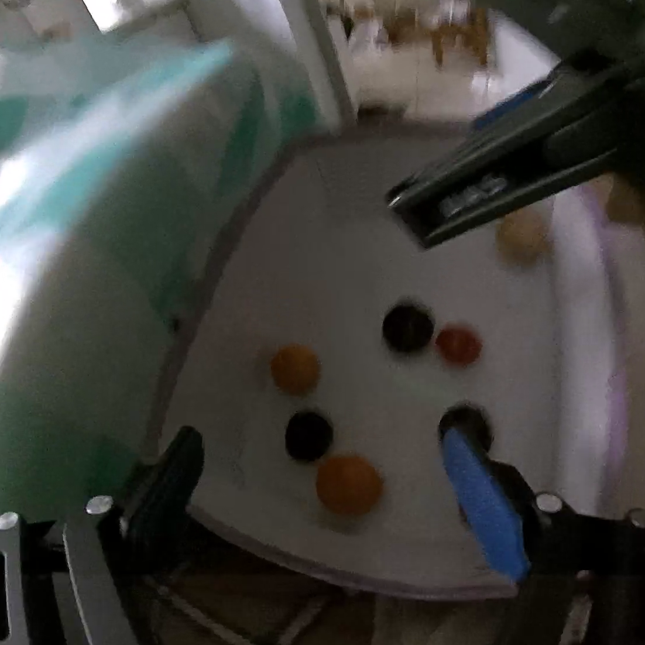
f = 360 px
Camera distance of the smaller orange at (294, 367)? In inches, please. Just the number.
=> 11.1
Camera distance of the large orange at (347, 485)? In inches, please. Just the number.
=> 8.8
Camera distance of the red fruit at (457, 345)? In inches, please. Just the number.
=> 10.2
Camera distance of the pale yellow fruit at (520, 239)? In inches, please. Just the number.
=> 11.5
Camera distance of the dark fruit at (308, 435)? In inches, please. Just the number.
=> 10.1
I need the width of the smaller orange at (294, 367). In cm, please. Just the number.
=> 4.0
